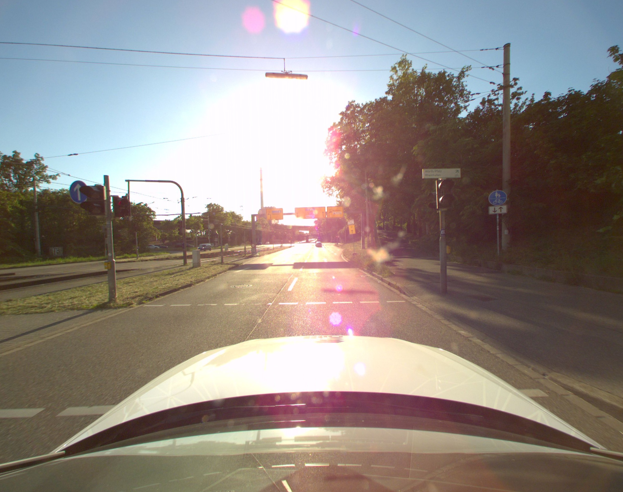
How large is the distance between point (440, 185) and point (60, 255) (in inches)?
1993

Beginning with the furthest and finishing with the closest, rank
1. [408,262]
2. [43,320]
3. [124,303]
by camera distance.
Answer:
[408,262], [124,303], [43,320]

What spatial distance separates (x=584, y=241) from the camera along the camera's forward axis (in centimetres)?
837

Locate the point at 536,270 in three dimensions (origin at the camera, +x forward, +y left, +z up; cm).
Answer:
(744, -700, -73)

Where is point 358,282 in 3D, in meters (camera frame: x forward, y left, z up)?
(9.26, -1.80, -1.37)

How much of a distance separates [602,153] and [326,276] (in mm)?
10082

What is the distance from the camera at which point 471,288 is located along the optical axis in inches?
264

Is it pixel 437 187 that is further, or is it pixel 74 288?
pixel 437 187

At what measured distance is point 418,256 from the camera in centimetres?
1903

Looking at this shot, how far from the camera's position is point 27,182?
35.2 metres

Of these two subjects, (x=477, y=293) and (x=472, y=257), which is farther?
(x=472, y=257)

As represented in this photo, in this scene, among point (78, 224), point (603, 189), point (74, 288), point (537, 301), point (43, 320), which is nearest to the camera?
point (537, 301)

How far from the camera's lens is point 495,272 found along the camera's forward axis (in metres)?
8.87

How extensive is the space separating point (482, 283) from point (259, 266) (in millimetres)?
13568

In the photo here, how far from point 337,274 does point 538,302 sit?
7.94 m

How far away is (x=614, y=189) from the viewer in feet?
20.9

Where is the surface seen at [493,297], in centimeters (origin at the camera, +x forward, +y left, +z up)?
(563, -425, -118)

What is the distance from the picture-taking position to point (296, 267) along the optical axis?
620 inches

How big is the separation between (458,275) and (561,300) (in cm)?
364

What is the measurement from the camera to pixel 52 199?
1499 inches

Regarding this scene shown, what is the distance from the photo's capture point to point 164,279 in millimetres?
11119

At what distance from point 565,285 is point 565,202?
26.2 feet

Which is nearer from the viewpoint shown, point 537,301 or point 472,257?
point 537,301
